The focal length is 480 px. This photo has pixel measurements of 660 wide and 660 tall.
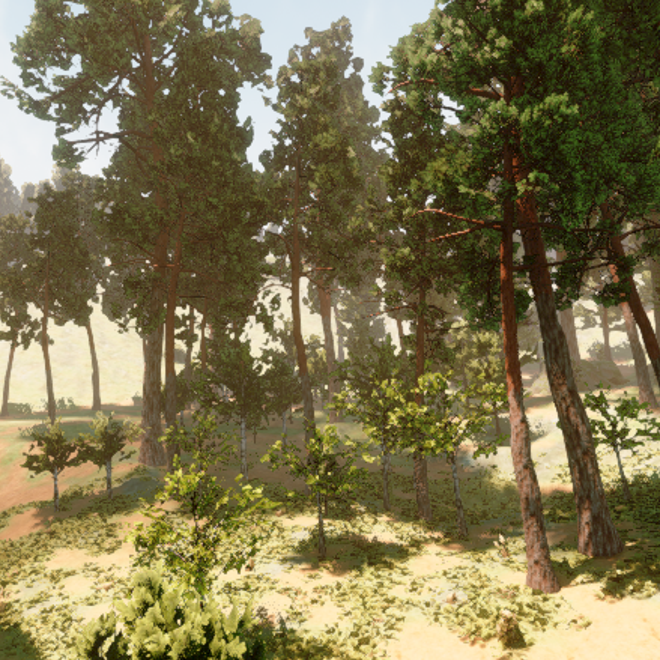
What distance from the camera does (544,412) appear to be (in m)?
44.6

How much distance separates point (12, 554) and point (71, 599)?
360 inches

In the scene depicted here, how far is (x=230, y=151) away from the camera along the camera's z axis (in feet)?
103

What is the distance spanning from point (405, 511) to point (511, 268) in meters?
16.7

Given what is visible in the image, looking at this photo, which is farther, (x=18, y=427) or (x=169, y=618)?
(x=18, y=427)

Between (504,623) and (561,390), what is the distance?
8189 millimetres

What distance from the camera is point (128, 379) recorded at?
7328 centimetres

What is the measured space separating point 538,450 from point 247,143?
29389mm

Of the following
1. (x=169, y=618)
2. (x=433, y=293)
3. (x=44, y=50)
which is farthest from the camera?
(x=433, y=293)

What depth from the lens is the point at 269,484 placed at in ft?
107

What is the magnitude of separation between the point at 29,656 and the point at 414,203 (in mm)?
24824

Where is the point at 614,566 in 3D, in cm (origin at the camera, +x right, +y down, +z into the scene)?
(897, 744, 1665)

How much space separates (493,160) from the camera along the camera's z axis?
19082 mm

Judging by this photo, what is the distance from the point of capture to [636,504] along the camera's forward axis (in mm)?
23402

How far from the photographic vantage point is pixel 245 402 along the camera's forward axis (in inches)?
1327

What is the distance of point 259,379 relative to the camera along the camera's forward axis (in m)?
31.7

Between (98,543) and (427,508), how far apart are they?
16.7 m

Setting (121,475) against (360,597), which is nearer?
(360,597)

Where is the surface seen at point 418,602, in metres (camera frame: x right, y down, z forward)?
(2.72, 8.52, 16.06)

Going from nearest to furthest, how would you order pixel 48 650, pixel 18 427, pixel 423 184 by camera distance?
pixel 48 650 < pixel 423 184 < pixel 18 427

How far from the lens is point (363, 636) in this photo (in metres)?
14.5

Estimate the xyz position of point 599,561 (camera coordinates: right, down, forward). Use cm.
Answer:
(881, 758, 1723)

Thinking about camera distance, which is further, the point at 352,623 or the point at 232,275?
the point at 232,275
